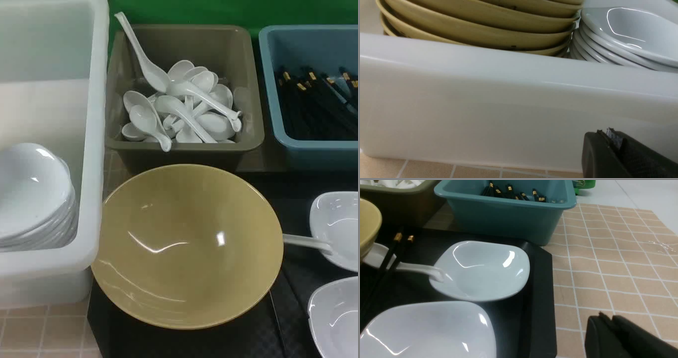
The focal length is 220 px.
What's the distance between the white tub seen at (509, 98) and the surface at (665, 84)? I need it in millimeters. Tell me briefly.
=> The distance is about 109 mm.
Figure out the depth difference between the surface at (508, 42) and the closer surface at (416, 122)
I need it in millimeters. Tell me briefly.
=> Depth difference is 38 mm.
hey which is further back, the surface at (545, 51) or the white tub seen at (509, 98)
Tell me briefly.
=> The surface at (545, 51) is farther.
